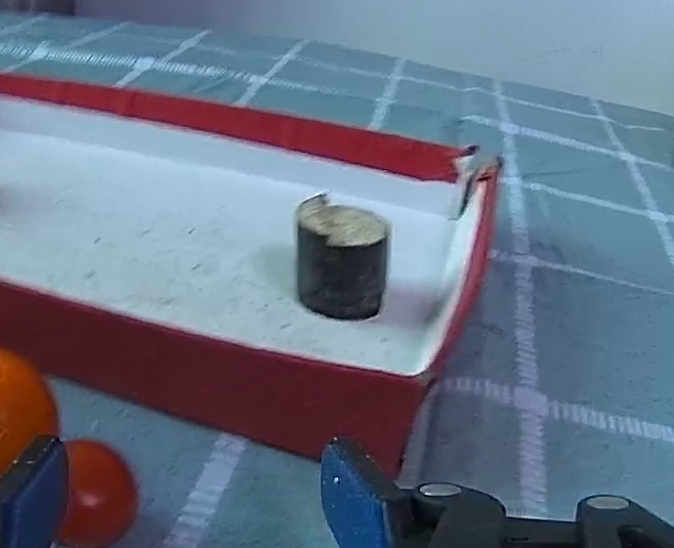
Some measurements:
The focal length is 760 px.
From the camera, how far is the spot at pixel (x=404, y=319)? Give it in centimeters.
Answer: 28.9cm.
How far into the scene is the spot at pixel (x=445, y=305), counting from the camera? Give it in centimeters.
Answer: 28.5cm.
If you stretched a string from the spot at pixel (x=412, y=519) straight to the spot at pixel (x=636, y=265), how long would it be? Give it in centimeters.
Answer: 30.8cm.
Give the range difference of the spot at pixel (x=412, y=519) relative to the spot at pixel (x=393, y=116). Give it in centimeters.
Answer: -42.2cm.
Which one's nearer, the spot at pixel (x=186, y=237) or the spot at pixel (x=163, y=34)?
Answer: The spot at pixel (x=186, y=237).
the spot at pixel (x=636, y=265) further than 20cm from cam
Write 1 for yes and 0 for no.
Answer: 1
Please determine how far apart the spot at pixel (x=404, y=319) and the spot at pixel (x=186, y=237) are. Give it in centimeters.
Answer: 10.0cm.
